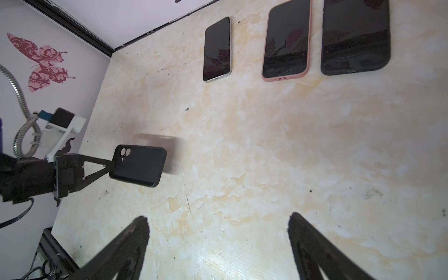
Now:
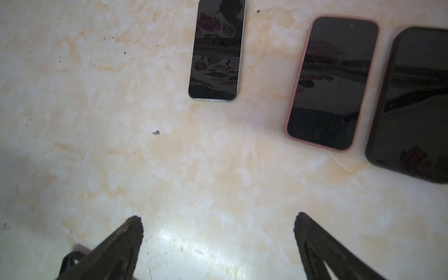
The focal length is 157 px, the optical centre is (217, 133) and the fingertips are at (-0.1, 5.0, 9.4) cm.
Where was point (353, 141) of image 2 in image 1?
[310, 66]
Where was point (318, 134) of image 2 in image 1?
[284, 69]
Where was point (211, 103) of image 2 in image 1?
[217, 80]
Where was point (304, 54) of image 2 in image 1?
[267, 30]
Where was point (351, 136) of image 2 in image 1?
[306, 62]
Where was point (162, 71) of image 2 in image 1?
[188, 75]
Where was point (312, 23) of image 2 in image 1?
[269, 13]
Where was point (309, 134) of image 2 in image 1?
[278, 72]
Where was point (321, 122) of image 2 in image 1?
[284, 61]
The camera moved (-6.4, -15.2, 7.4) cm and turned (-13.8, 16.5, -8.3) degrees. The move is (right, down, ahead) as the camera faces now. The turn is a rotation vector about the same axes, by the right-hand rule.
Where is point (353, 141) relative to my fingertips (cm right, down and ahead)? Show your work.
Same point in image 1: (310, 66)
Lens distortion: small
Without the rotation = (310, 66) rotated by (13.8, -16.5, 8.3) degrees = (275, 40)
Parallax in y = 40 - 141 = -101 px
Pixels from centre = 40 - 133 = -93 px
Depth = (focal length · move down - pixels from centre · move ahead) / parallax = (157 · (-15.2) - (-93) · 7.4) / (-101) = (-2386.4 - (-688.2)) / (-101) = -1698.2 / (-101) = 16.8 cm
Right of the camera = (x - centre x) · depth / focal length = (353 - 217) · 16.8 / 157 = 14.6 cm
Down from the camera = (y - centre y) · depth / focal length = (141 - 133) · 16.8 / 157 = 0.9 cm
From the fingertips = (right, down, depth) - fingertips = (14.6, 0.9, 16.8) - (-0.1, 5.0, 9.4) = (14.7, -4.1, 7.4) cm
Is that point where the fingertips would close? no
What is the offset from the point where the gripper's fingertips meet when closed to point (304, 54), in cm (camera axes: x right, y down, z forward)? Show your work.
Same point in image 1: (267, 30)
Lens distortion: small, but non-square pixels can throw off triangulation
Depth ≈ 19.3 cm
Right of the camera ≈ 10.8 cm
Down from the camera ≈ -9.0 cm
From the fingertips = (right, down, depth) - fingertips = (10.8, -9.0, 19.3) - (-0.1, 5.0, 9.4) = (10.9, -14.0, 9.9) cm
Is that point where the fingertips would close? no
